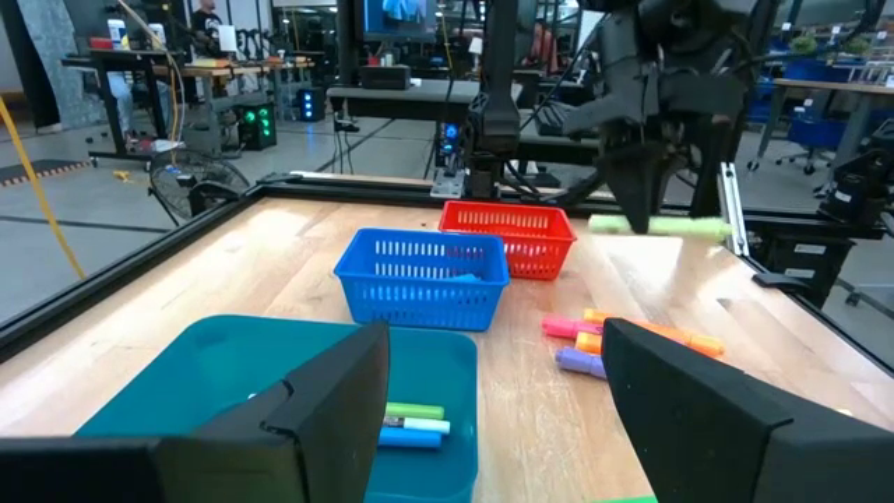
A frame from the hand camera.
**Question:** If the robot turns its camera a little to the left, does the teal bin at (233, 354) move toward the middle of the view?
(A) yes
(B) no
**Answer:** (A) yes

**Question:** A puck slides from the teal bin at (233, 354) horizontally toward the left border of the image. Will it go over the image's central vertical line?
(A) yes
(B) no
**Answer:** (B) no

